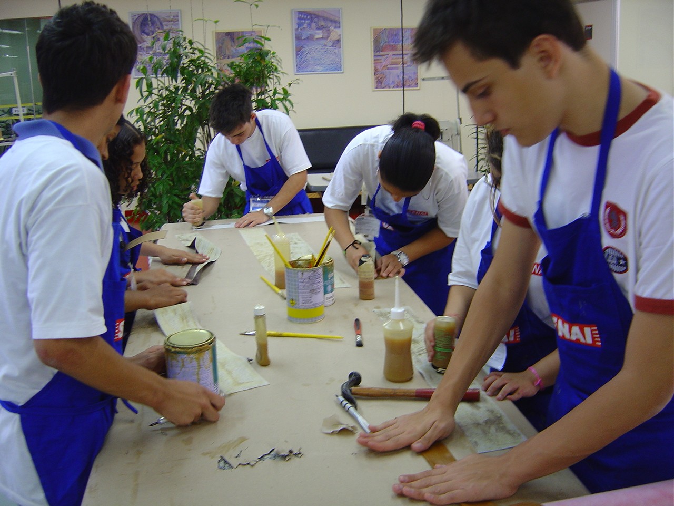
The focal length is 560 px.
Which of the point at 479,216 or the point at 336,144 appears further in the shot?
the point at 336,144

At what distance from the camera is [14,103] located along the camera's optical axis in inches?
232

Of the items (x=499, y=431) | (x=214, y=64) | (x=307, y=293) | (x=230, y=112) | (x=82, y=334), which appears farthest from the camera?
(x=214, y=64)

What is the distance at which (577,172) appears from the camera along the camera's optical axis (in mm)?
1028

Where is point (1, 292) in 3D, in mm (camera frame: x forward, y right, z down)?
(1063, -640, 75)

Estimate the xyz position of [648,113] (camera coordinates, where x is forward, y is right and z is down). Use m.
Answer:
(0.91, 0.51, -0.23)

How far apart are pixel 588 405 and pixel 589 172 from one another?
409 millimetres

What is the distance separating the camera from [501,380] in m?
1.35

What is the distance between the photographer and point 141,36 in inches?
244

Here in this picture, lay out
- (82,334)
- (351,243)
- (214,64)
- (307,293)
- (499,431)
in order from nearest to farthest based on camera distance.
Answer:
(82,334), (499,431), (307,293), (351,243), (214,64)

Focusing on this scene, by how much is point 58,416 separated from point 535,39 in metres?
1.16

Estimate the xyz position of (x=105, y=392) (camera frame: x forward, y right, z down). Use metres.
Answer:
(1.11, -0.46, 0.28)

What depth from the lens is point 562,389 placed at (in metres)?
1.22

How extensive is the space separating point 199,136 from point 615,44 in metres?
3.78

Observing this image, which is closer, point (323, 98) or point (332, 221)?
point (332, 221)

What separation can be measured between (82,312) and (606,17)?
17.8 ft

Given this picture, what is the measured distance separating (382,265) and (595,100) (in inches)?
52.4

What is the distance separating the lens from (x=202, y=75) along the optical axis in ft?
14.7

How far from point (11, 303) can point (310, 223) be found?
2183mm

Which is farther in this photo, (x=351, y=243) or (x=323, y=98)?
(x=323, y=98)

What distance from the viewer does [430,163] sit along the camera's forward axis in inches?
84.8

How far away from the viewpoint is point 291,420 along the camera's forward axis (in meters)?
1.22

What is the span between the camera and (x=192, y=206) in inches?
124
